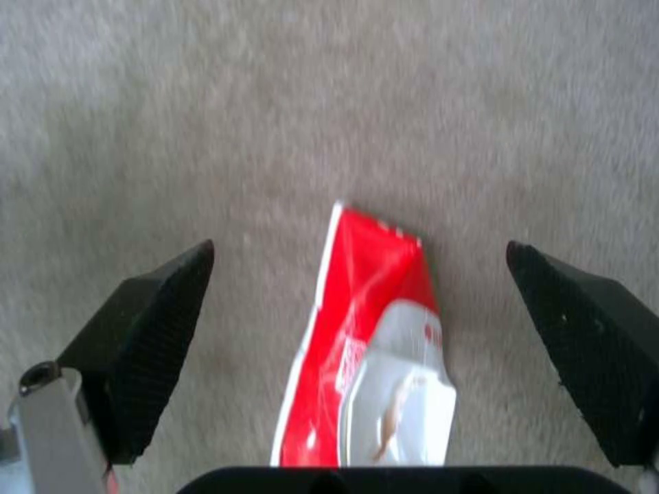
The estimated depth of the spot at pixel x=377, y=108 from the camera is 26.0 centimetres.
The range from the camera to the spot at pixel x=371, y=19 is 26.7 centimetres.
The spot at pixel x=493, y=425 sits 22.5 centimetres from the camera.
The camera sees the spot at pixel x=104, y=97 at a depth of 30.2 centimetres.
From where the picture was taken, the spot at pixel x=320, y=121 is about 26.7 centimetres away.
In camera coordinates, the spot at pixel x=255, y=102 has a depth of 27.9 centimetres.
